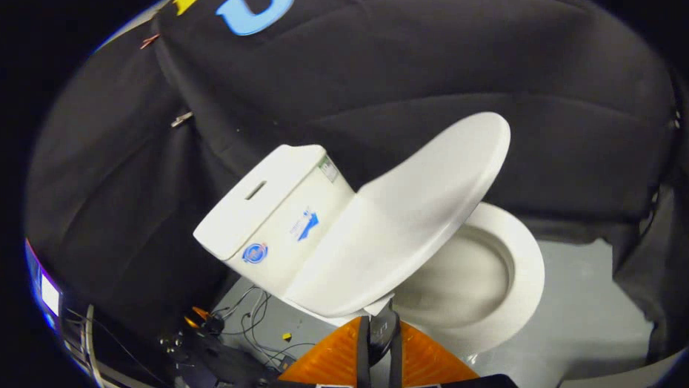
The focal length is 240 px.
Query: In this picture, how far from the camera is the tank @ <274, 219>?
Result: 45.0 centimeters.
Query: i need the depth for the spot at pixel <367, 56>
Result: 54.1 centimeters.
Query: Estimate the real-world distance between the tank @ <274, 219> and the spot at pixel <248, 254>.
Result: 9.1 centimeters.
